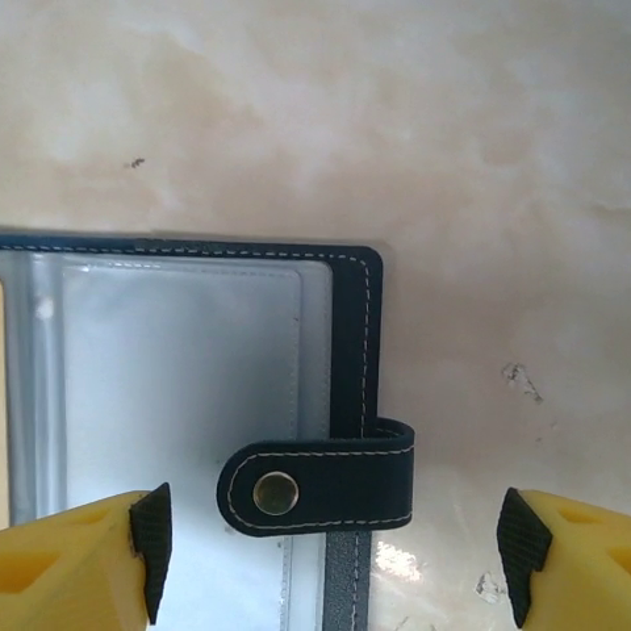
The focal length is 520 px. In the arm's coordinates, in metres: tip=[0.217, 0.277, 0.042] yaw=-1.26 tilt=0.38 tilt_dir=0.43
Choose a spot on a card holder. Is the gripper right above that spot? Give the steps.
Card holder: pixel (208, 367)
Where the gripper would land: (336, 479)
Offset right in the picture ≈ -0.032 m
Offset up in the picture ≈ 0.022 m
Picture right, in the arm's axes = (cos(yaw), sin(yaw)) = (cos(-1.26), sin(-1.26)) = (0.306, -0.952)
Picture up, in the arm's axes = (-sin(yaw), cos(yaw)) = (0.952, 0.306)
Move = offset right * picture right + offset up * picture up = -0.032 * (0.306, -0.952) + 0.022 * (0.952, 0.306) = (0.011, 0.037) m
Target = tip + move = (0.217, 0.277) + (0.011, 0.037) = (0.228, 0.314) m
Distance to move = sqrt(0.011^2 + 0.037^2) = 0.039 m
Lined up (within 0.02 m)? 0.039 >= 0.02, so no
